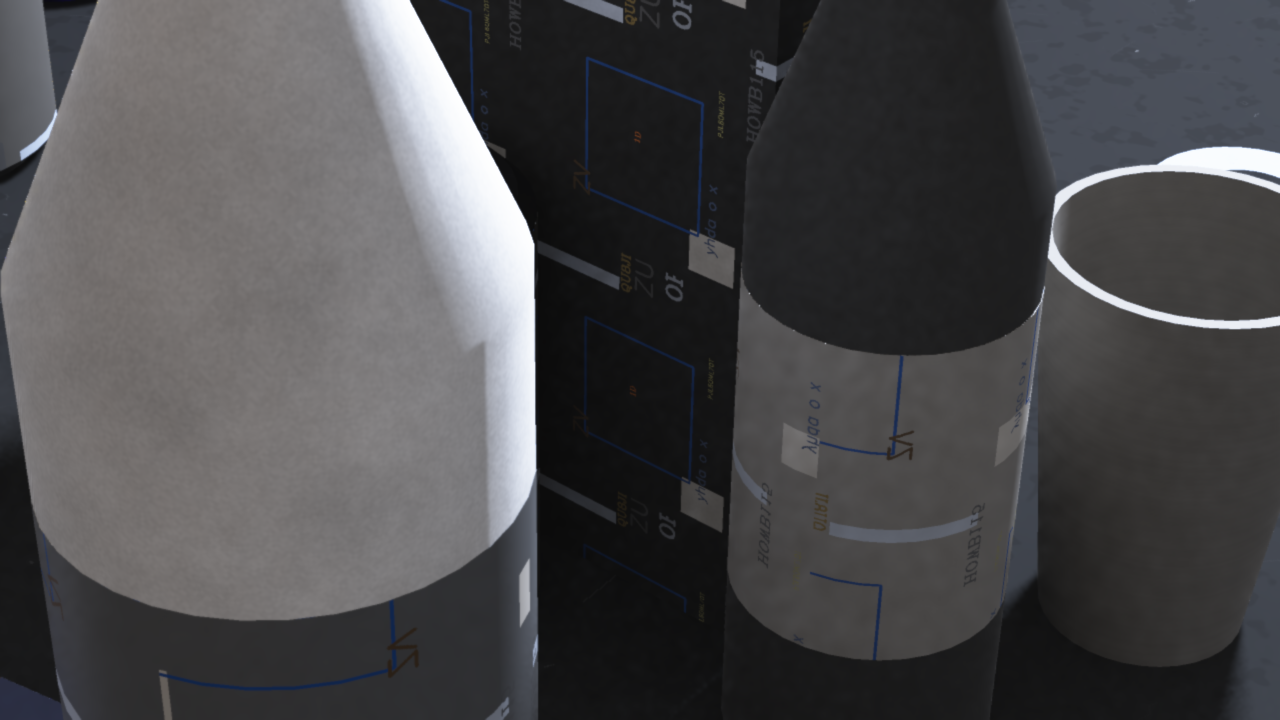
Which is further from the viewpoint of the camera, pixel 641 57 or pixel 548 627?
pixel 548 627

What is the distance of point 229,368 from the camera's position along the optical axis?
322mm

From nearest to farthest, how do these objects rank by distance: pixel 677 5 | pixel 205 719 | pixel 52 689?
1. pixel 205 719
2. pixel 677 5
3. pixel 52 689

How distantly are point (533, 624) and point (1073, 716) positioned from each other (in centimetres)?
20.6

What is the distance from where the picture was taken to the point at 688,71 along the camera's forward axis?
50.5 centimetres

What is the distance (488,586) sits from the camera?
1.185ft

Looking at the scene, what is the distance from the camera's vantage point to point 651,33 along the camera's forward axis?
50.7 cm

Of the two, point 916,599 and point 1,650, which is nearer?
point 916,599

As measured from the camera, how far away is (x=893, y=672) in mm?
509

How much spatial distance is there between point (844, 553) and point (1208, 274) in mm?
132

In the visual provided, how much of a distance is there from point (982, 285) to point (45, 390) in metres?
0.192

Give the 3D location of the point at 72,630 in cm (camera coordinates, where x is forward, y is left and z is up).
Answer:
(36.2, 8.3, -4.0)

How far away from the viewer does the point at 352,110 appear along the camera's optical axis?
1.055 feet

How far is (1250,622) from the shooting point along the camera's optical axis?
582 millimetres

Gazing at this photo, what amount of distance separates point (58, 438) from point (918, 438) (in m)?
0.192

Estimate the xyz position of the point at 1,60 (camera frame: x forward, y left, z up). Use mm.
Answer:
(725, 188, 88)

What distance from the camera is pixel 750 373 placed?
49.0 centimetres

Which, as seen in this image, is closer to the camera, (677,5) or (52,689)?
(677,5)

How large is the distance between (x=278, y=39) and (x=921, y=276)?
173mm

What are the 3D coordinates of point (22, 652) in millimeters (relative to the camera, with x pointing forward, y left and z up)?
(565, 142, -67)

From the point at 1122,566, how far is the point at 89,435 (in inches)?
11.27

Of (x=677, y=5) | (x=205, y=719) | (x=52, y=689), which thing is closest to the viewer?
(x=205, y=719)

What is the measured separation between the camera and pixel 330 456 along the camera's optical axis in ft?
1.082
